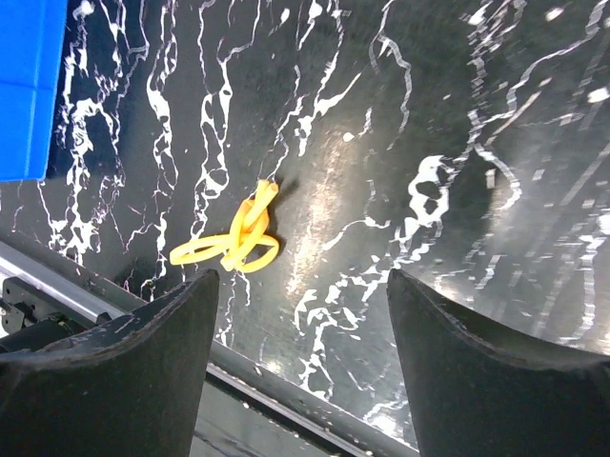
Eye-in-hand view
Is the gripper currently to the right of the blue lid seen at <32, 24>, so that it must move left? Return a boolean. true
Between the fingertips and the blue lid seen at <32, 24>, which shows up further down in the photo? the fingertips
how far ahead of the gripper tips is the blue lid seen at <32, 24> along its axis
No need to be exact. around 23 cm
